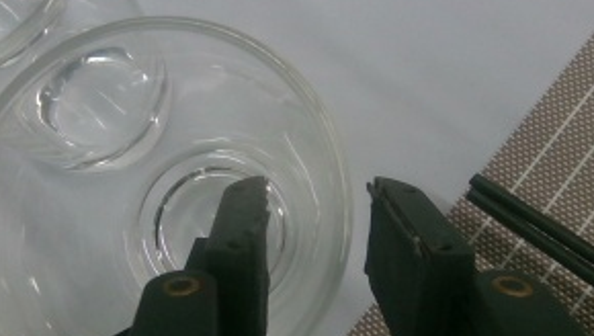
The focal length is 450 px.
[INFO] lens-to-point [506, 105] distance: 6.8 inches.
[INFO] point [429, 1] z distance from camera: 7.4 inches.
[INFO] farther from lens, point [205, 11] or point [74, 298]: Point [205, 11].
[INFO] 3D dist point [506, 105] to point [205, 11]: 5.1 inches.
